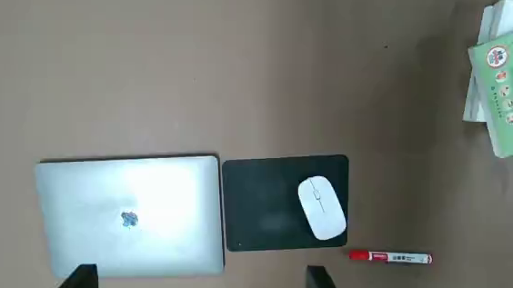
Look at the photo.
If only the left half of the picture were kept, would the laptop be cropped out?
no

Should a rope on the laptop be pulled rightwards to centre it in the frame?
yes

Trimming one side off the image so that the colourful cover near (491,60) stays in, which side goes, the left or right?
left

